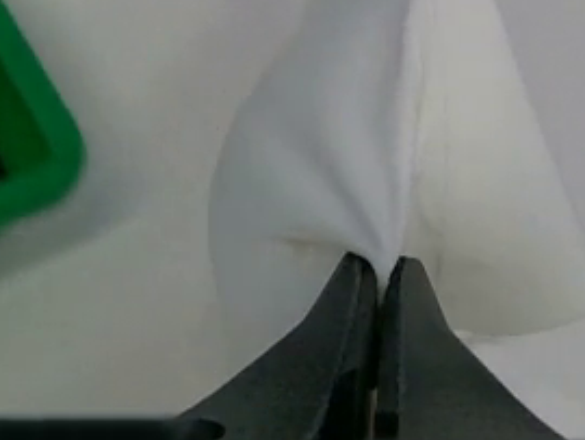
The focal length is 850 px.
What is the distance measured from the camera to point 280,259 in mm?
167

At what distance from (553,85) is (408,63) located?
32.5 cm

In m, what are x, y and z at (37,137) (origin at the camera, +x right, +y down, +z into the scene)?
(-0.079, -0.027, 0.282)

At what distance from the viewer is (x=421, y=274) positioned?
0.131m

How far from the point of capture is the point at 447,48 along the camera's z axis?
0.172 metres

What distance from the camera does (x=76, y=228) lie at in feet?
1.093

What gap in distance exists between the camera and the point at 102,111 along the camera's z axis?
14.00 inches

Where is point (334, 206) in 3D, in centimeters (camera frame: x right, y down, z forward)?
(0.8, -0.2, 15.5)

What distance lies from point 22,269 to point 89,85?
0.082 m

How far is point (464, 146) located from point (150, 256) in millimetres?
194

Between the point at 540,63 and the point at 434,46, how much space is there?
31.9cm

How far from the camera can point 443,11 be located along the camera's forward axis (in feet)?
0.567

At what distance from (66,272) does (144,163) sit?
0.054 metres

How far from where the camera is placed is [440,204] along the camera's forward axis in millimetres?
166

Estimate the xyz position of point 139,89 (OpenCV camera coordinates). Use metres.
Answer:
(-0.063, -0.055, 0.365)

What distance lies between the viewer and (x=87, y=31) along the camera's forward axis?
1.203ft

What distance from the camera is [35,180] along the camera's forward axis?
0.271 meters
